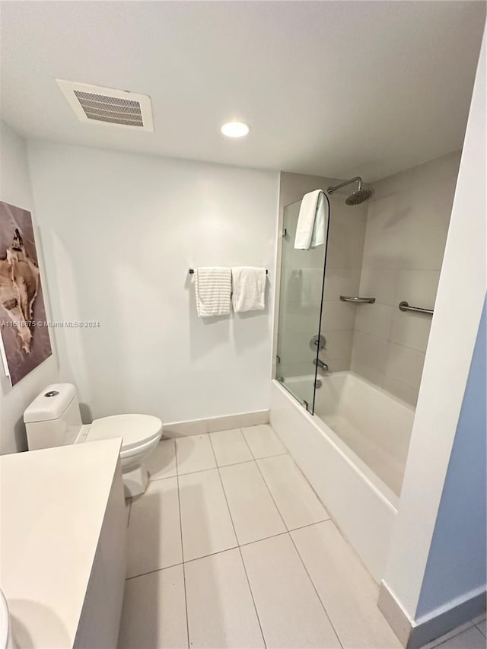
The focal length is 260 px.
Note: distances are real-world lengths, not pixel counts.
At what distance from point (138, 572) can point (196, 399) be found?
109cm

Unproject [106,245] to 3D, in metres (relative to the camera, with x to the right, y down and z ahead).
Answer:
(-0.90, -0.52, 1.73)

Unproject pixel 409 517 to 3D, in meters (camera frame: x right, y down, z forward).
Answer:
(0.61, 0.71, 0.97)

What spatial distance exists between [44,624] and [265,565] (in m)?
1.06

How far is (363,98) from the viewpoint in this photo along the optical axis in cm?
110

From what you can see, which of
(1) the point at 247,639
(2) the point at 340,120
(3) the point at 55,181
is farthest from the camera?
(3) the point at 55,181

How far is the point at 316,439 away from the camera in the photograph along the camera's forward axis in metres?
1.64

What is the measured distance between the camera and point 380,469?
1.81 metres

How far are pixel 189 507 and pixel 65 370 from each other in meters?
1.22

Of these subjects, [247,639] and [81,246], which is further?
[81,246]

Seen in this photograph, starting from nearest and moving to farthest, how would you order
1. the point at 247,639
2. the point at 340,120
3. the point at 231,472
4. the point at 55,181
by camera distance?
1. the point at 247,639
2. the point at 340,120
3. the point at 55,181
4. the point at 231,472

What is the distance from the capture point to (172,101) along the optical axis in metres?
1.12

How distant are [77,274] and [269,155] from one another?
4.76 feet

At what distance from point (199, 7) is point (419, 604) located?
2.07 meters

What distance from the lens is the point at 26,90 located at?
1.06 m

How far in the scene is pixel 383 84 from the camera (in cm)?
101

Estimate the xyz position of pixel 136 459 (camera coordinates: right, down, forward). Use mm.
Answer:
(-634, 799, 1558)

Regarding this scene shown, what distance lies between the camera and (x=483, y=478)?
2.99ft

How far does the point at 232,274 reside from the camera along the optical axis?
6.41 ft

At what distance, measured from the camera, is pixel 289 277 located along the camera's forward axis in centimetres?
212

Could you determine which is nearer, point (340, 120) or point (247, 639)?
point (247, 639)

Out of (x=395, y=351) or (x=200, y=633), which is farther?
(x=395, y=351)

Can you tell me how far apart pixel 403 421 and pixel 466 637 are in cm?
101
